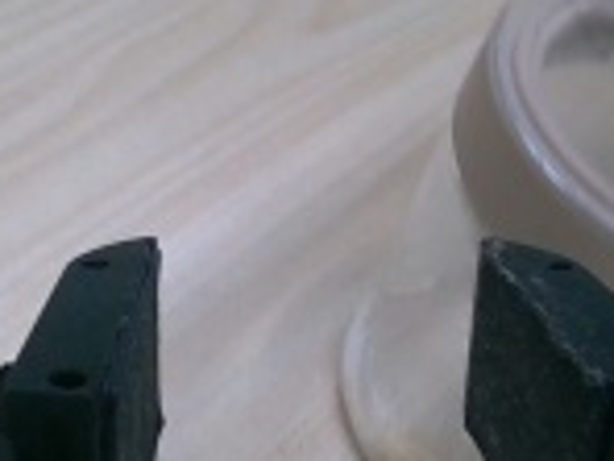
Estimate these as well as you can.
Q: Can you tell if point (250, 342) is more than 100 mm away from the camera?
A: yes
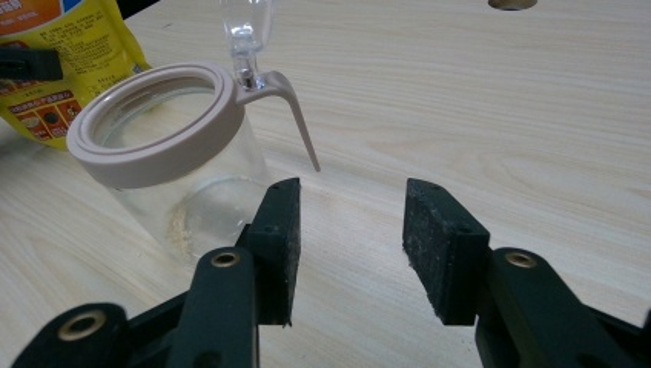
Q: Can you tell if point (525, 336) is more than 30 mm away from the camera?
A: yes
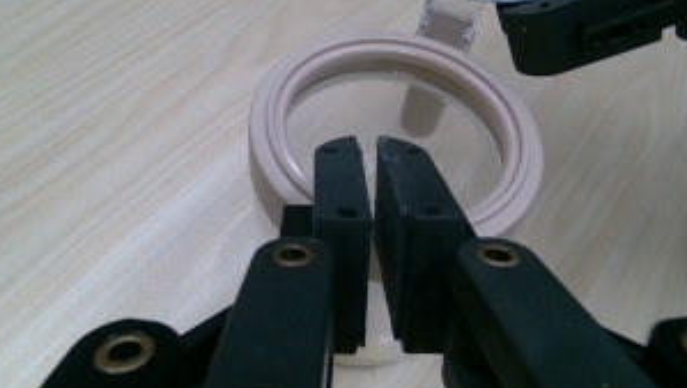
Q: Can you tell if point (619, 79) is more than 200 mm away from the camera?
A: yes
